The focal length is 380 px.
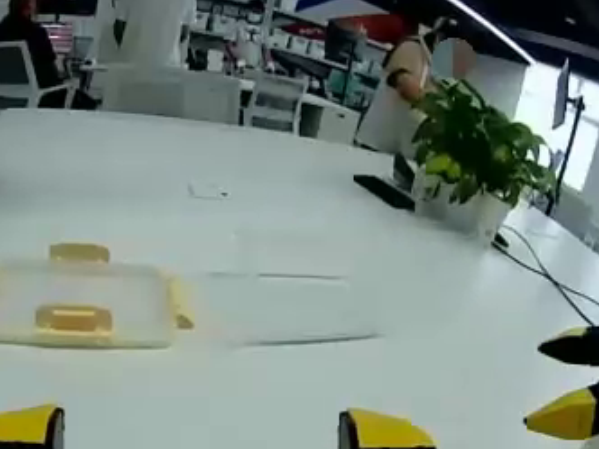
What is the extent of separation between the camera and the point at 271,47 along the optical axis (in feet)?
15.66

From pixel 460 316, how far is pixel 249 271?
0.29m

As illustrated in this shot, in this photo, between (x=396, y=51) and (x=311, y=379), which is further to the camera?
(x=396, y=51)

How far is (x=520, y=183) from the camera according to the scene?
74.8 centimetres

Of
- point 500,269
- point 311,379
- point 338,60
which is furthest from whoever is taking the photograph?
point 338,60

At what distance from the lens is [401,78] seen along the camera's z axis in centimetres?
158.9

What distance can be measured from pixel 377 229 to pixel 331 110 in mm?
3005

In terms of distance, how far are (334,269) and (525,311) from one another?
37.1 cm

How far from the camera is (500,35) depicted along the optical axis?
473.0 centimetres

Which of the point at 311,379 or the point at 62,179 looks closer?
the point at 311,379

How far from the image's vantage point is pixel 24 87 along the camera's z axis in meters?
1.82

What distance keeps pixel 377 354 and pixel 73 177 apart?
1.646 ft

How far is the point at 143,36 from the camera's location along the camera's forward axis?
220.1 centimetres

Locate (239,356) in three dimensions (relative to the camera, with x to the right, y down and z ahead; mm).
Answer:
(-47, 110, 303)

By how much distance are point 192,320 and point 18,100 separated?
2.42 meters

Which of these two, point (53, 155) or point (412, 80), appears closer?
point (53, 155)

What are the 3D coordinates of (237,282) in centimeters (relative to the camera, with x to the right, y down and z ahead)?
(-6.5, 6.1, 39.8)

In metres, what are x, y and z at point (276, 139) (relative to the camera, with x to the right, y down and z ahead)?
(-0.062, -0.253, 1.131)

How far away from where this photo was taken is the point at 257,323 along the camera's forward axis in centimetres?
34.8

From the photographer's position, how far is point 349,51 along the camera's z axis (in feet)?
14.91

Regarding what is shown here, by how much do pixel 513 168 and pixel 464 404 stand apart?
597 mm

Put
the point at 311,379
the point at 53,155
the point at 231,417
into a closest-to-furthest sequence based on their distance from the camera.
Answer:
the point at 231,417, the point at 311,379, the point at 53,155

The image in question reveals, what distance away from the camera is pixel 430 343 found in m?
0.40
